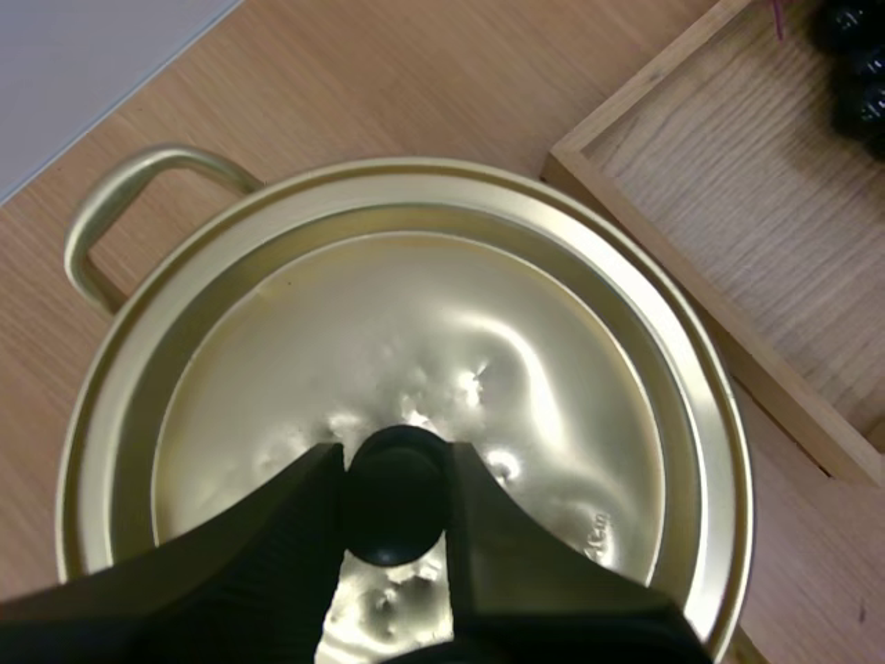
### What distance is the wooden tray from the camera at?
205 millimeters

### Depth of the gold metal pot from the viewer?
140 millimeters

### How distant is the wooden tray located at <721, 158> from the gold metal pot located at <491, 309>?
128 millimeters

